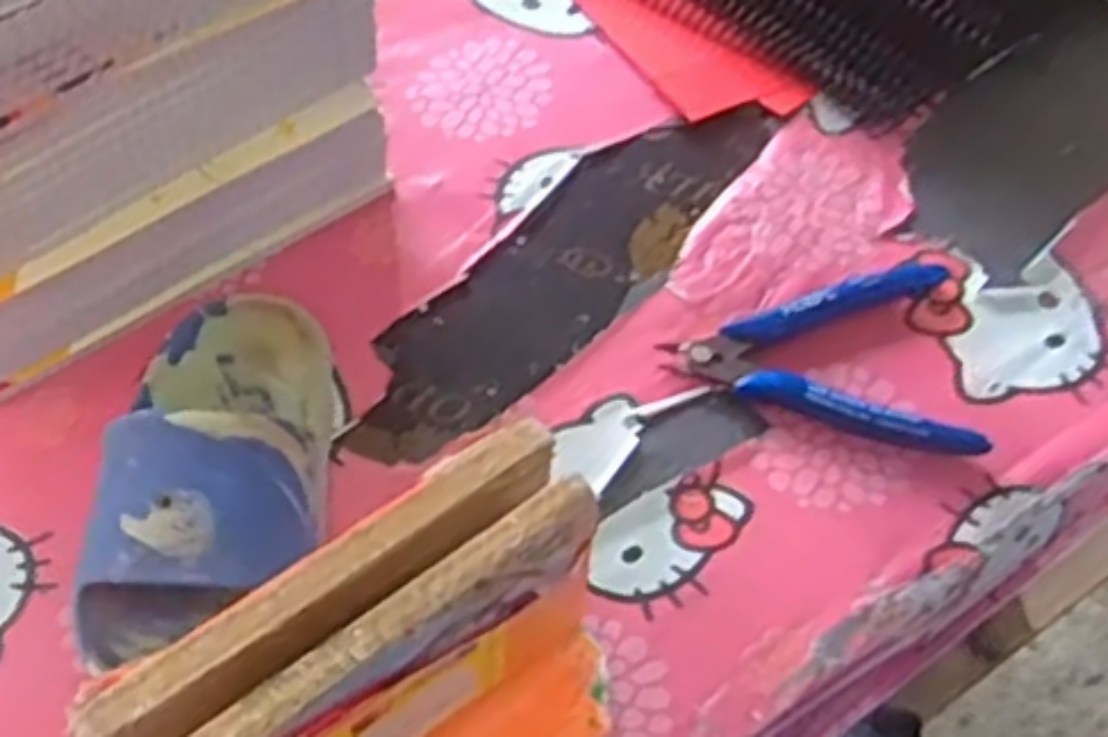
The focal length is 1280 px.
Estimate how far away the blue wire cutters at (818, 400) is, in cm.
50.9
